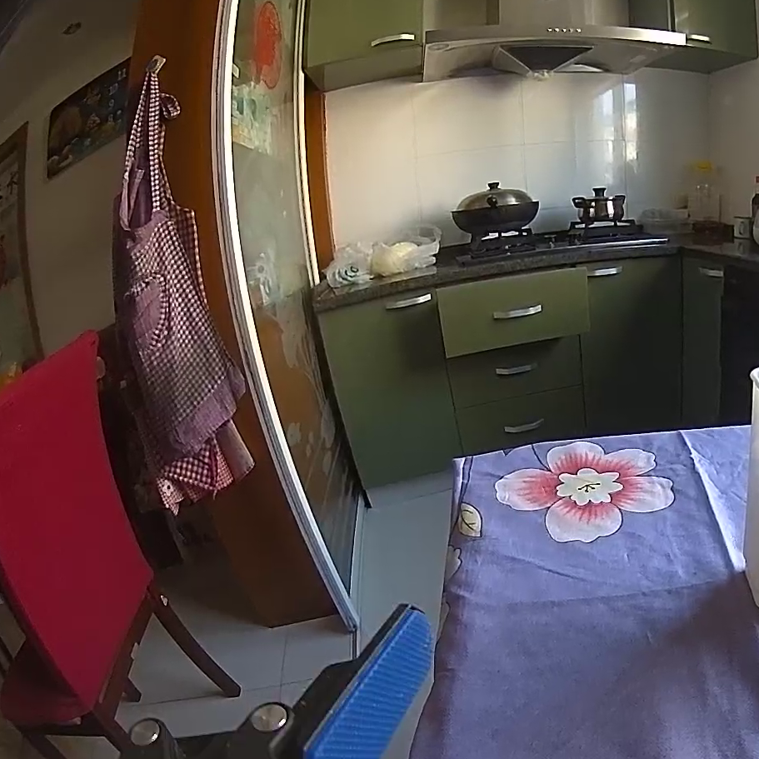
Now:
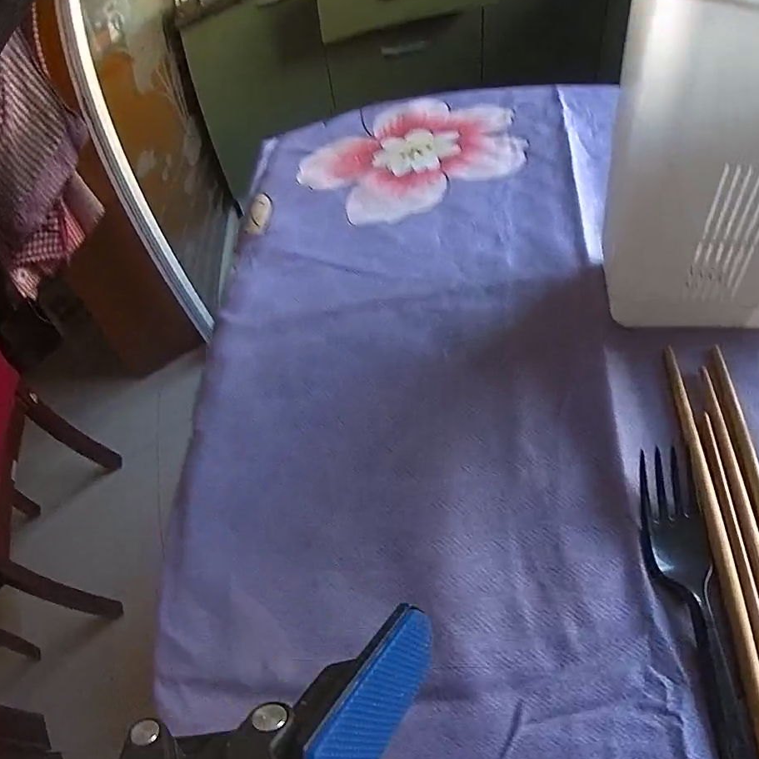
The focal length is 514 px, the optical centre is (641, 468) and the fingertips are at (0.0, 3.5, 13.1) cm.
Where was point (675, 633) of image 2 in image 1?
out of view
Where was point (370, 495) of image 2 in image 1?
[606, 719]
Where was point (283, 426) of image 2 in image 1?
[530, 674]
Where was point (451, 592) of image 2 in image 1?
out of view
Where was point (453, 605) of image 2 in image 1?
out of view
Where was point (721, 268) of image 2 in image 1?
out of view
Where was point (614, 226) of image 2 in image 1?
[753, 549]
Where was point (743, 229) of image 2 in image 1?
out of view
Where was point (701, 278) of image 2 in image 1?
out of view
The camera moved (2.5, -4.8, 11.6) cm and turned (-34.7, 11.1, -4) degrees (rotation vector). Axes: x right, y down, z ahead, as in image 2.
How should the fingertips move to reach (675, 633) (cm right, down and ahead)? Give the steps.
Match in image 1: out of view, so can't triangulate
Estimated depth ≈ 18.0 cm
Right of the camera ≈ 1.2 cm
Down from the camera ≈ 6.0 cm
Offset = (right, down, depth) - fingertips = (1.2, 6.0, 18.0) - (0.0, 3.5, 13.1) = (1.2, 2.5, 4.9) cm
Between the fingers? no
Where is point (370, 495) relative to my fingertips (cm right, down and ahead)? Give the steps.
Match in image 1: (606, 719)
Lens distortion: too large to triangulate
Estimated depth ≈ 18.2 cm
Right of the camera ≈ -10.7 cm
Down from the camera ≈ 1.0 cm
Offset = (right, down, depth) - fingertips = (-10.7, 1.0, 18.2) - (0.0, 3.5, 13.1) = (-10.7, -2.5, 5.1) cm
Between the fingers? no
